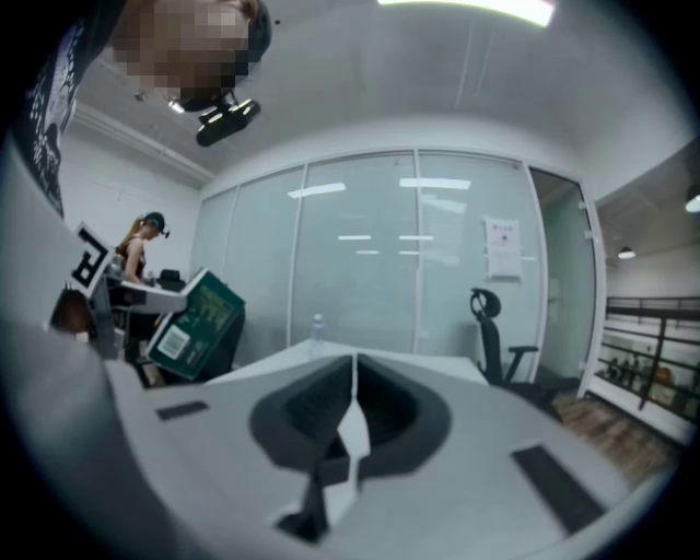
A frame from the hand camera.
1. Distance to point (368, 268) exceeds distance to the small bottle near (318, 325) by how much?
0.53m.
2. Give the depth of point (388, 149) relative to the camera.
1.30m.
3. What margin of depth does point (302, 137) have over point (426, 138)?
0.41m.
